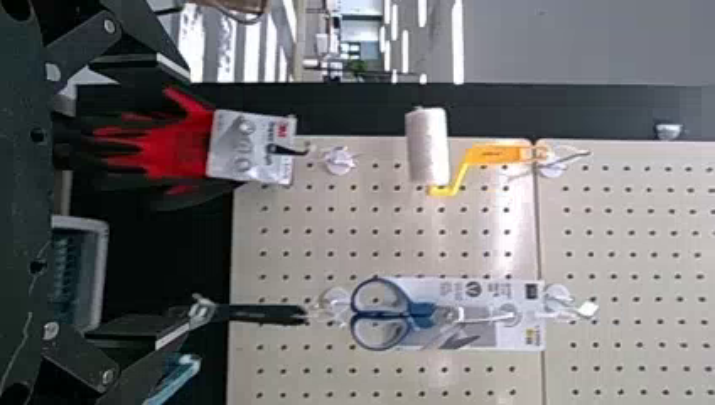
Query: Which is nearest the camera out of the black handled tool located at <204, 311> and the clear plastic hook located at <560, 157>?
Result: the black handled tool
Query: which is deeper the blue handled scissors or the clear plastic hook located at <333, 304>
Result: the clear plastic hook
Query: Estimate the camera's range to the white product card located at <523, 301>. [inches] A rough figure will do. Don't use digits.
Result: fifteen inches
